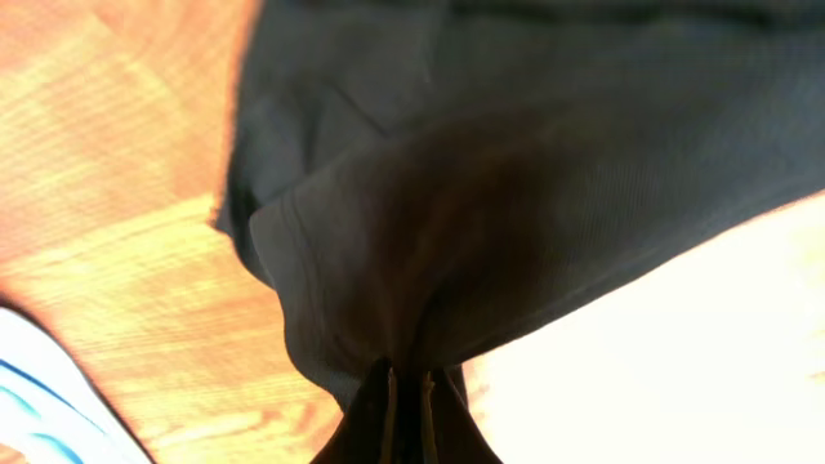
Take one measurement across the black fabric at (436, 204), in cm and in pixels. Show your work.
Physical span ≈ 30.7 cm
Opposite edges: (224, 204), (781, 204)
Span in pixels = 781 - 224 = 557 px
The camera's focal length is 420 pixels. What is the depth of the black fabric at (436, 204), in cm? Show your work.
Depth = focal length × physical span / span in pixels = 420 × 30.7 / 557 = 23.1 cm
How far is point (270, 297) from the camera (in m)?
0.28
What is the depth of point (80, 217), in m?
0.29
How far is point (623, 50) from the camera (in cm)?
19.9
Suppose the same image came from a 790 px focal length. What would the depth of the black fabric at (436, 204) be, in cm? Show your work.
Depth = focal length × physical span / span in pixels = 790 × 30.7 / 557 = 43.5 cm
